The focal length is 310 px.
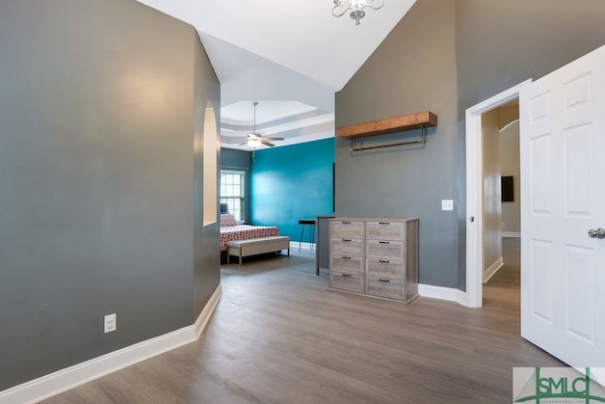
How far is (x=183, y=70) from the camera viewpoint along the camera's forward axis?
247 cm

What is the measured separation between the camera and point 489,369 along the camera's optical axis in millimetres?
1974

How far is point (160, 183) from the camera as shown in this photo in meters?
2.30

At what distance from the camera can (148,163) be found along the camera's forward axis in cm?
224

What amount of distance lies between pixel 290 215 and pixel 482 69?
18.6 feet

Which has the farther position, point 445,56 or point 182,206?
point 445,56

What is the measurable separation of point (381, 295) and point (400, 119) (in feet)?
6.63

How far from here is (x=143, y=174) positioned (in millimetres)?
2204

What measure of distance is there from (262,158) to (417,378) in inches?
294

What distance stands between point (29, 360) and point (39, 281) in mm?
440

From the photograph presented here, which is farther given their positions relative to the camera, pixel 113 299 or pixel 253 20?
pixel 253 20

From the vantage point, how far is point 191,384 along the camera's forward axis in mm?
1849

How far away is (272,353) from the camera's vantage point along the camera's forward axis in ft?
7.30

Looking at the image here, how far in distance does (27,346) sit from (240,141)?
6.45 meters

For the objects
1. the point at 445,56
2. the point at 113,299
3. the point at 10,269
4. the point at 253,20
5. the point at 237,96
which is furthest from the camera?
the point at 237,96

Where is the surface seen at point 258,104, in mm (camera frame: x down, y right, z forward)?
(-1999, -900, 6330)

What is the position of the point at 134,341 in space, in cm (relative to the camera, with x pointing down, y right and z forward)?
(98, -118, 215)

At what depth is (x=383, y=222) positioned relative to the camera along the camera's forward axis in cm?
346

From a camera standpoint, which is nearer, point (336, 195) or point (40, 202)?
point (40, 202)

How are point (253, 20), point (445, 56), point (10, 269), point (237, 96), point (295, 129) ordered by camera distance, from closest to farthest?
point (10, 269) → point (253, 20) → point (445, 56) → point (237, 96) → point (295, 129)

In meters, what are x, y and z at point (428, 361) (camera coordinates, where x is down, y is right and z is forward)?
(1.08, 0.86, 2.09)

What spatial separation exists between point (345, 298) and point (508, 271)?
10.2ft

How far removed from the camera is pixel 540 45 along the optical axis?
235 cm
